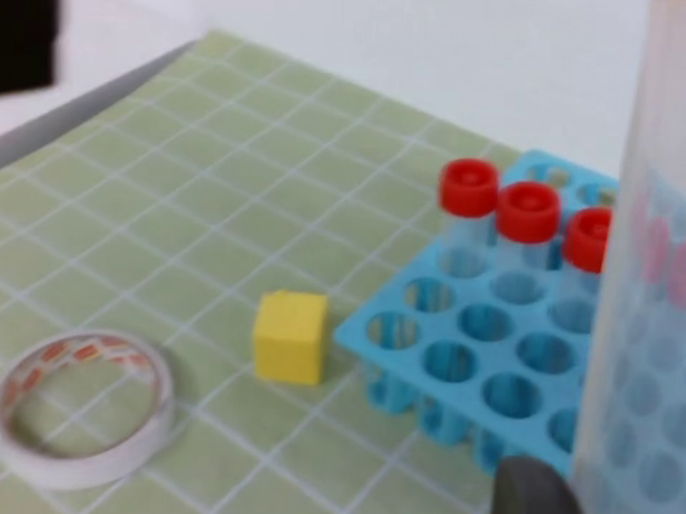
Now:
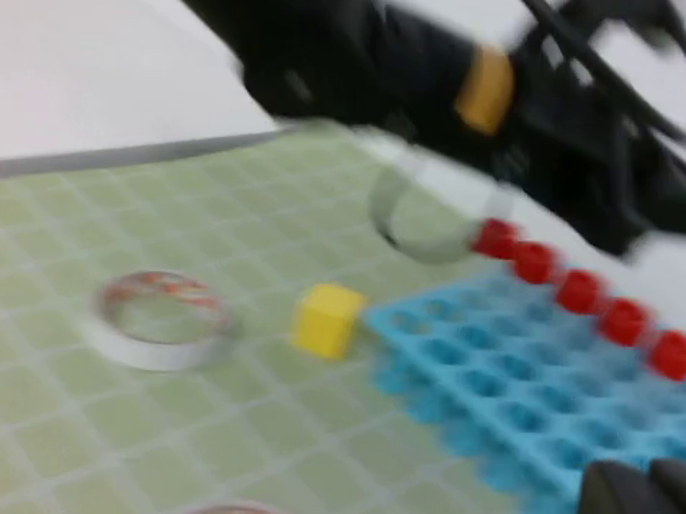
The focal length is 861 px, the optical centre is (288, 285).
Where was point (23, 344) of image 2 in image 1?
out of view
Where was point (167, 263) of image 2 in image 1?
[77, 308]
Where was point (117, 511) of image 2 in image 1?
out of view
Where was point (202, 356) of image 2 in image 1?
[151, 443]
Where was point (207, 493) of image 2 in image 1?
out of view
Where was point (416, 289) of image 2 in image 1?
[383, 238]
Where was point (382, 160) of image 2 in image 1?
[297, 62]
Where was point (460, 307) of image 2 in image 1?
[449, 280]
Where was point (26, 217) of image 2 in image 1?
out of view
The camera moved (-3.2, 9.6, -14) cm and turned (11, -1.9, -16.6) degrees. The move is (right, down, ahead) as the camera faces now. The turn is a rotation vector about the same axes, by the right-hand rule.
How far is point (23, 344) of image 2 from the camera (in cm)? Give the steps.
In image 1: out of view, so can't triangulate
Depth: about 54.6 cm
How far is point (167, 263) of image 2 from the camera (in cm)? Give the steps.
In image 1: (77, 308)
Lens distortion: small
Without the rotation = (77, 308) rotated by (-11, 1.9, 16.6) degrees = (82, 415)
Parallax in y = 415 - 263 = 152 px
Pixels from centre = 415 - 285 = 130 px
Depth = (focal length * move down - pixels from centre * move ahead) / parallax = (861 * 9.6 - 130 * (-14)) / 152 = (8265.6 - (-1820)) / 152 = 10085.6 / 152 = 66.4 cm
